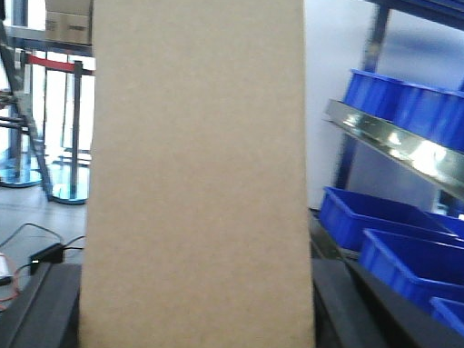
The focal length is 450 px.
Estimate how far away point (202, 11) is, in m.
0.096
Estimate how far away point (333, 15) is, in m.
2.019
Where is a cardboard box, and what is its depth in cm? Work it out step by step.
Position in the image: (200, 146)
Opposite edges: (91, 183), (305, 183)
Apparent size = 305 - 91 = 214 px
Real size ≈ 4.4 cm
Distance from the camera = focal length × real size / apparent size = 450 × 4.4 / 214 = 9.3 cm
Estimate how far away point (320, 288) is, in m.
0.092
